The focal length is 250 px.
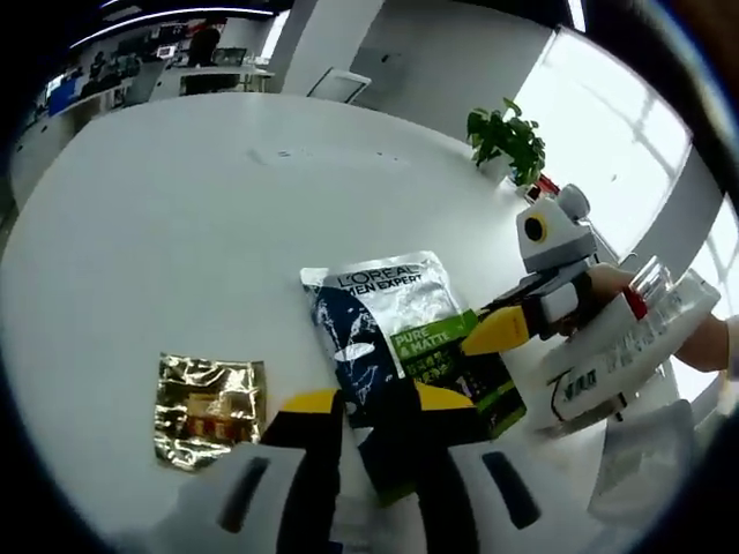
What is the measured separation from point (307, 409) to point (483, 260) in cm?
28.0

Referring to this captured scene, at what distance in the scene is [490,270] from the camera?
0.284m

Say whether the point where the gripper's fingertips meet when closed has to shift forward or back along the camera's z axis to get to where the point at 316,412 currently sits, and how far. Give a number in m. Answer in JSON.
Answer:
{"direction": "back", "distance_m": 0.043}

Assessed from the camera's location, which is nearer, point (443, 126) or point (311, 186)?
point (311, 186)

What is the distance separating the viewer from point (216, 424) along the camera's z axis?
84 mm

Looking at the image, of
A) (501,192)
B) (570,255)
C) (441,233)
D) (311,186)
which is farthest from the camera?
(501,192)

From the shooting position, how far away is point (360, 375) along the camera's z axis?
128 millimetres

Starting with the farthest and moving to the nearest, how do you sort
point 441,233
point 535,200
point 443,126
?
1. point 443,126
2. point 535,200
3. point 441,233

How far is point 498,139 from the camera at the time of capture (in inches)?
27.50

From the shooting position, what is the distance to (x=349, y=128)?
0.503 meters

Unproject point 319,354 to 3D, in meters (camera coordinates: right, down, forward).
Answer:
(-0.032, 0.046, 0.134)

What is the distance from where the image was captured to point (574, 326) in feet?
0.544

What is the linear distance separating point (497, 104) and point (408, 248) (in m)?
2.536

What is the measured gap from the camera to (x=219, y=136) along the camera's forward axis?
0.271 metres

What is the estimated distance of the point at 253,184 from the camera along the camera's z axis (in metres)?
0.219

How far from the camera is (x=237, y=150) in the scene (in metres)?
0.256

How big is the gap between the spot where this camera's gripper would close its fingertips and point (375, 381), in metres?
0.009

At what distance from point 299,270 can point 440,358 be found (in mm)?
115

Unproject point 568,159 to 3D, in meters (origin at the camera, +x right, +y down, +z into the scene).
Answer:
(1.787, -1.070, 1.503)

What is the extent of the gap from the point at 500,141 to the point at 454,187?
1.556ft

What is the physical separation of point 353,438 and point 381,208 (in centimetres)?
23.7

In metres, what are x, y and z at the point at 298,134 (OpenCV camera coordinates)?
(-0.134, -0.251, 0.364)

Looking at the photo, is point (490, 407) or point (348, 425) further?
point (490, 407)

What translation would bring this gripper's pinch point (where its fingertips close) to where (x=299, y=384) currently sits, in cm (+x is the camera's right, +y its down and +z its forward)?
(-3.7, 0.8, -0.7)

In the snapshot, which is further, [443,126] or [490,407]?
[443,126]

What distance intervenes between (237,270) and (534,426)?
0.262 meters

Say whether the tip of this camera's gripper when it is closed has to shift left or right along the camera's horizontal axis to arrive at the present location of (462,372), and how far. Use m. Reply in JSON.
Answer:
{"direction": "right", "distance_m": 0.062}
